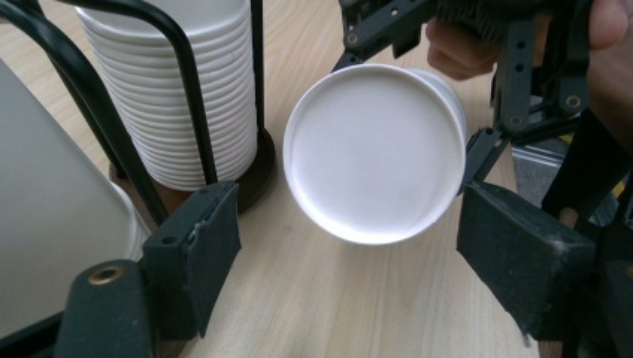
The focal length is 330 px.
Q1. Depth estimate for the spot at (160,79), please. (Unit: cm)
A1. The spot at (160,79) sits about 14.0 cm away.

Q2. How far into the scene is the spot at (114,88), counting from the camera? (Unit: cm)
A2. 15.4 cm, roughly.

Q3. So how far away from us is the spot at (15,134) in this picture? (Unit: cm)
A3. Maybe 8.2 cm.

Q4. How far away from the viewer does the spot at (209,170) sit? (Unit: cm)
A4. About 17.0 cm.

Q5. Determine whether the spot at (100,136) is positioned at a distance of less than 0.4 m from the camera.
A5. yep

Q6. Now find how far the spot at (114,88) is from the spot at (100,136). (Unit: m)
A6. Somewhere around 0.035 m.

